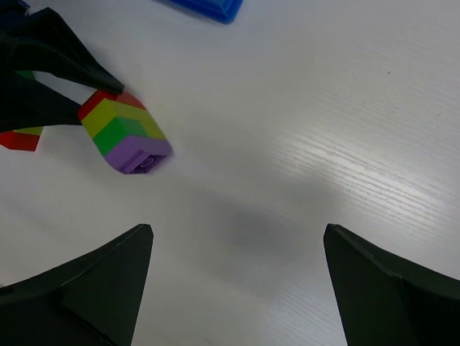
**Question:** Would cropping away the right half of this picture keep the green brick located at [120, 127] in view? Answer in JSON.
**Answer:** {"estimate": "yes"}

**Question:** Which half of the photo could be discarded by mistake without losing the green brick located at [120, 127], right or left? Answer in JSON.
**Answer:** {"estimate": "right"}

